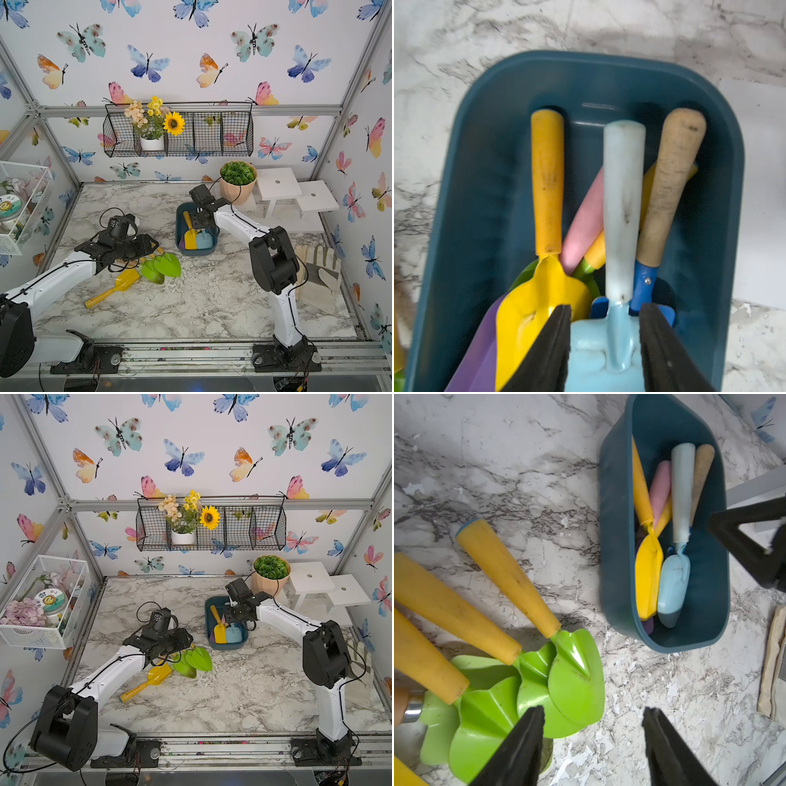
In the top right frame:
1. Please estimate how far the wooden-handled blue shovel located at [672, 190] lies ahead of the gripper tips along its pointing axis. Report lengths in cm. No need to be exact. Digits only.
5
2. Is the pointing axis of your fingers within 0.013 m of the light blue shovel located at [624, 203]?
No.
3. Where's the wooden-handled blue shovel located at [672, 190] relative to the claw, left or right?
right
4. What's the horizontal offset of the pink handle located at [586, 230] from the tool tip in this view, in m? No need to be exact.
0.01 to the left
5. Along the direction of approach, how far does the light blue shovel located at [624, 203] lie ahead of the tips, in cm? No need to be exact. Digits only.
5
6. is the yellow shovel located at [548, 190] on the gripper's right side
No.
